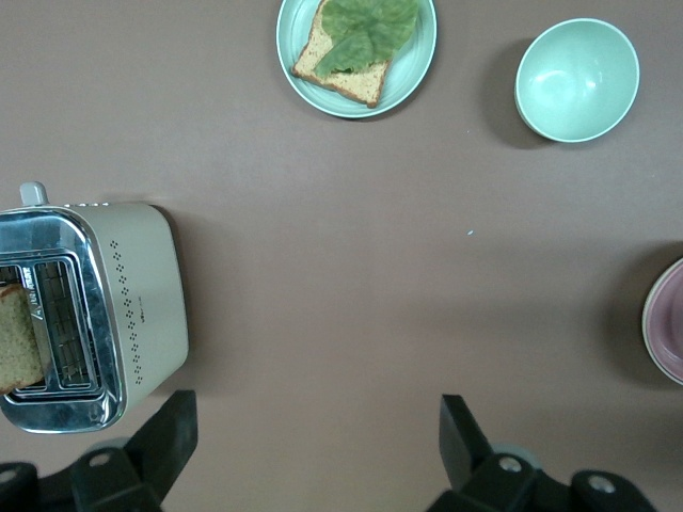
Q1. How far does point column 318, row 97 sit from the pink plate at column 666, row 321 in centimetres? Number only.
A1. 53.4

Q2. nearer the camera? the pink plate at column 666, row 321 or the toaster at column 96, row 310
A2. toaster

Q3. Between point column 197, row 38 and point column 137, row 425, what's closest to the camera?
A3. point column 197, row 38

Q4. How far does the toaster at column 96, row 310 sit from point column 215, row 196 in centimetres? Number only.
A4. 21.9

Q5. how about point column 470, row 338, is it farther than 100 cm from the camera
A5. No

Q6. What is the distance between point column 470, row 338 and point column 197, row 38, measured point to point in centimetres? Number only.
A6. 55.0

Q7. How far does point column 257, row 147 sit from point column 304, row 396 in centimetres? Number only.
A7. 36.3

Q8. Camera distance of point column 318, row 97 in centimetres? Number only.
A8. 53.5

